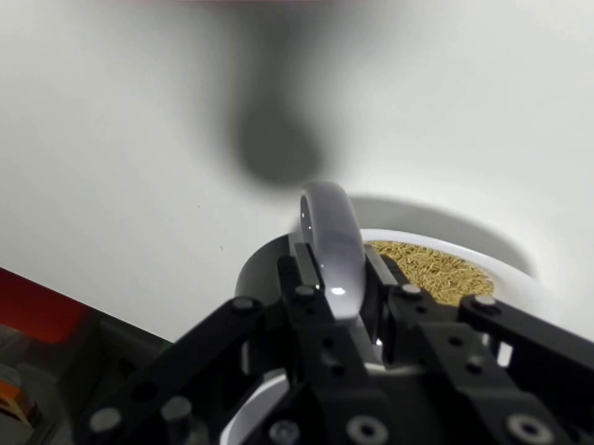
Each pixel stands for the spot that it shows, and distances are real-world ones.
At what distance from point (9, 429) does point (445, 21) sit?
2.746 metres

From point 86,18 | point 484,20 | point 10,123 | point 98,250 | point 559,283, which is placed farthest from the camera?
point 98,250

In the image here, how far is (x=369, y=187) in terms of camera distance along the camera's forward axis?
35.0cm

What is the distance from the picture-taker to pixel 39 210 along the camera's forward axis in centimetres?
50.4

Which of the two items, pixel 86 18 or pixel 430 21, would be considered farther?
pixel 86 18

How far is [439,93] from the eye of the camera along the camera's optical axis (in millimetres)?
282

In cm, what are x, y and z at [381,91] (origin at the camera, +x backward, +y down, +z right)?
(-28.9, -8.8, 5.5)

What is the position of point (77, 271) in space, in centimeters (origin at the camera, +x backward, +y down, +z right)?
(-59.6, 7.2, -32.5)

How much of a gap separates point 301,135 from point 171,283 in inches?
12.26

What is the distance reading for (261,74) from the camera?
0.300 m

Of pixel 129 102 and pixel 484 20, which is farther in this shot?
pixel 129 102

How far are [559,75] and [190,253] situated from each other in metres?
0.374

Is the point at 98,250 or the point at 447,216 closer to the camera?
the point at 447,216

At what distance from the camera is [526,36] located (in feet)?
0.814

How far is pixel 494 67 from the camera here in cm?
26.3

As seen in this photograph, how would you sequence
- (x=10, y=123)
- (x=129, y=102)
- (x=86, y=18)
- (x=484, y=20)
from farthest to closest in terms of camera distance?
(x=10, y=123), (x=129, y=102), (x=86, y=18), (x=484, y=20)

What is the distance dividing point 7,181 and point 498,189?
519 mm

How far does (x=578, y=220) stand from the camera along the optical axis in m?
0.326

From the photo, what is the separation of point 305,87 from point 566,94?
0.156 m

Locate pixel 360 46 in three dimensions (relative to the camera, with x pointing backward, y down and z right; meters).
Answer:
(-0.272, -0.111, 0.039)

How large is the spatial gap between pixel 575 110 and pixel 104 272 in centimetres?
55.0

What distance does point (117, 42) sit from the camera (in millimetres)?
308

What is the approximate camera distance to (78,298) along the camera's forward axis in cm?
66.2
